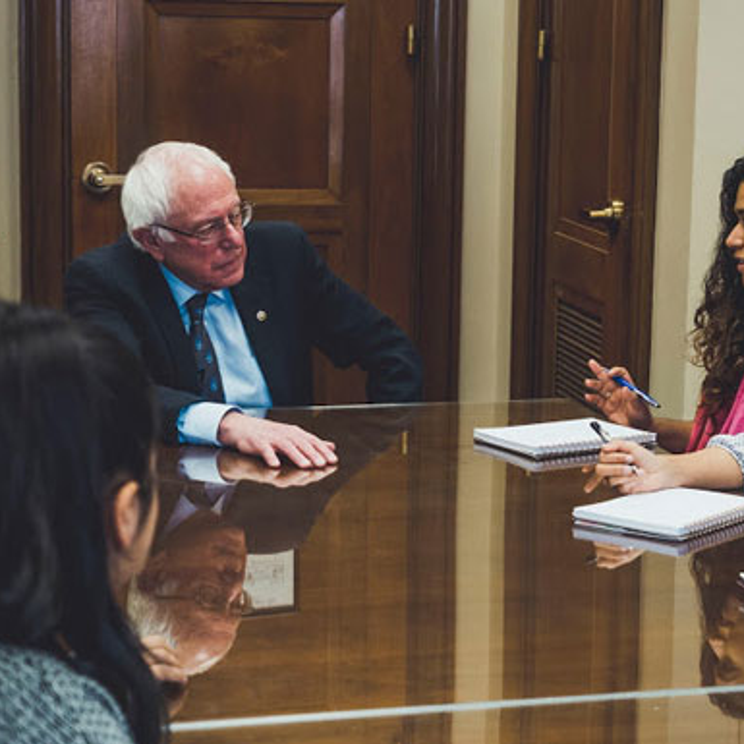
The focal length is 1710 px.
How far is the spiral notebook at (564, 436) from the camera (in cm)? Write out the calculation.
Edge pixels: (490, 447), (649, 432)
Physical span: about 27.9 cm
Span in pixels = sqrt((649 - 490)^2 + (447 - 432)^2) = 160 px
Depth = focal length * physical span / span in pixels = 1710 * 27.9 / 160 = 298.2 cm
